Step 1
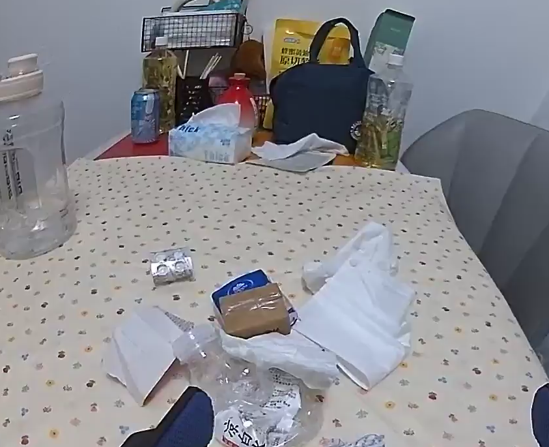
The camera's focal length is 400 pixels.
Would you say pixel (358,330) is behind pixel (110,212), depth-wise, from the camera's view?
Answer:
No
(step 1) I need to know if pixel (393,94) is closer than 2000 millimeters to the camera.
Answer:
Yes
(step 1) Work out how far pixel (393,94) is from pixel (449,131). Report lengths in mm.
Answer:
That's roughly 228 millimeters.
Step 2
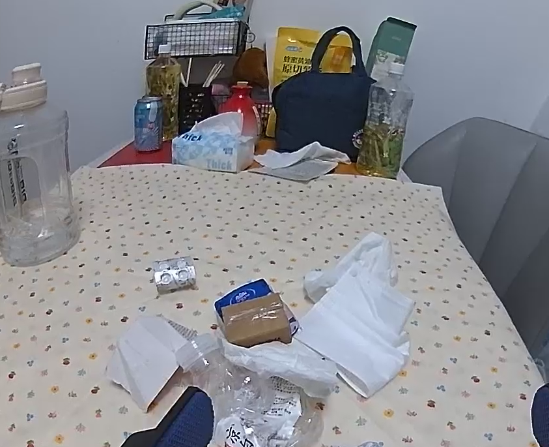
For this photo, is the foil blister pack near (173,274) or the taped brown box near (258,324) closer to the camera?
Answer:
The taped brown box.
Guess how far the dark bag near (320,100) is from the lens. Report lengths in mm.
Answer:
804 millimeters.
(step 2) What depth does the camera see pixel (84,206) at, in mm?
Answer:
Somewhere near 584 millimeters.
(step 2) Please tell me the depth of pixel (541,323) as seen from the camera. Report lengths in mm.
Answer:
Estimated at 581 millimeters.
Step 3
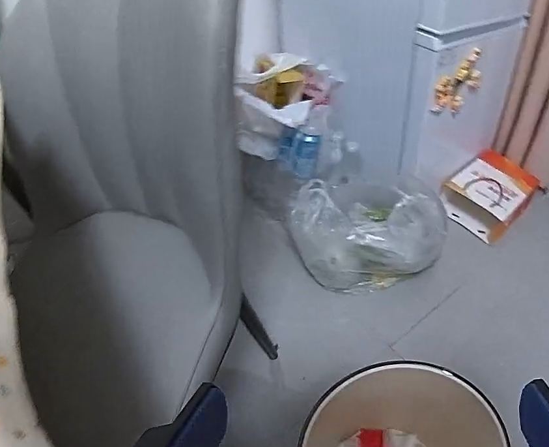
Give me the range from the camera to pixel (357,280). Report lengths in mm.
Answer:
Pixel (357,280) sits about 958 millimeters away.
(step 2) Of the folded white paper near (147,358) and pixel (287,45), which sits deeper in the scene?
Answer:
Pixel (287,45).
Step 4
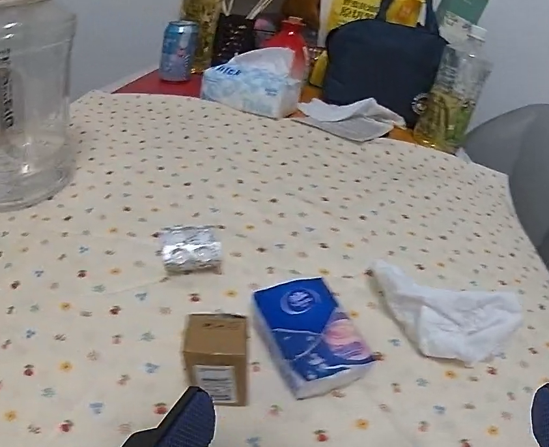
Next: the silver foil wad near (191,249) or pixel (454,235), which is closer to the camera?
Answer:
The silver foil wad near (191,249) is in front.
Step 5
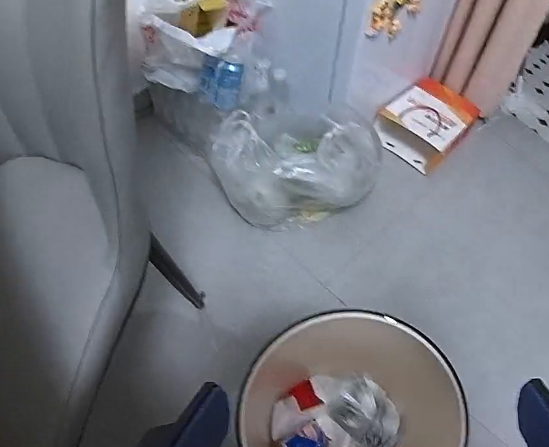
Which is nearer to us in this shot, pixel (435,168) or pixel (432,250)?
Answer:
Pixel (432,250) is closest.
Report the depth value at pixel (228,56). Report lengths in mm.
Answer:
Close to 803 millimeters.
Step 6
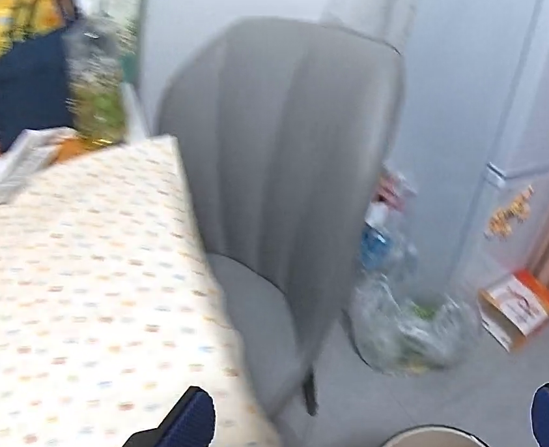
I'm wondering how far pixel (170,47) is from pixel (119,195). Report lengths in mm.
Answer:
Close to 616 millimeters.
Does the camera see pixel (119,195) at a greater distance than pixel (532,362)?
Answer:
No
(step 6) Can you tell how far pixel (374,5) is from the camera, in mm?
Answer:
Close to 1021 millimeters.
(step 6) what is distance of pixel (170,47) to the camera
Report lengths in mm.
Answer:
The camera is 936 millimeters from pixel (170,47).
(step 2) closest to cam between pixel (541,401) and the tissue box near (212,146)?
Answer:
Pixel (541,401), by the look of it.
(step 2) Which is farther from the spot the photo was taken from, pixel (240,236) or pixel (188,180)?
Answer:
The more distant is pixel (188,180).
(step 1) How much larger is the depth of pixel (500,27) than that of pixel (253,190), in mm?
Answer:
Estimated 364 millimeters.
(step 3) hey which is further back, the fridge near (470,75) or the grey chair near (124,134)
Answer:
It would be the fridge.
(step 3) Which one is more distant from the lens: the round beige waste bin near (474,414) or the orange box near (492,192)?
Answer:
Farther: the orange box
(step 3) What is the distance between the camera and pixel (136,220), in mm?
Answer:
It's about 637 millimeters away.
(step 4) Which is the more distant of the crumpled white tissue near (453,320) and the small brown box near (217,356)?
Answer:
The crumpled white tissue sits farther back.
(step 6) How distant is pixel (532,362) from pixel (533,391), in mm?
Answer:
Just about 117 millimeters.
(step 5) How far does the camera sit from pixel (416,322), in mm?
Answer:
829 millimeters from the camera.
